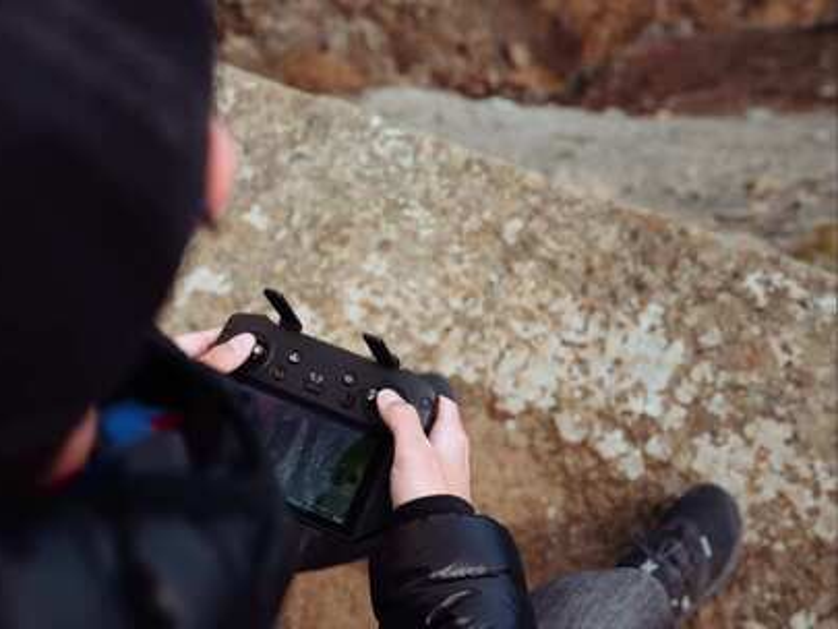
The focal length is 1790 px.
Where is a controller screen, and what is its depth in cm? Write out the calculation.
Pixel: (315, 456)
Endpoints: (255, 390), (352, 505)
Span in pixels = √((352 − 255)² + (505 − 390)²) = 150 px
Physical span ≈ 12.0 cm
Depth = focal length × physical span / span in pixels = 1790 × 12.0 / 150 = 143.2 cm
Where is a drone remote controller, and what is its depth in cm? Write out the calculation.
Pixel: (325, 418)
Endpoints: (267, 290), (377, 530)
Span in pixels = √((377 − 267)² + (530 − 290)²) = 264 px
Physical span ≈ 21.1 cm
Depth = focal length × physical span / span in pixels = 1790 × 21.1 / 264 = 143.1 cm
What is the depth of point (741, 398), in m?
1.860
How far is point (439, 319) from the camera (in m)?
1.915
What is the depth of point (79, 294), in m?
0.919
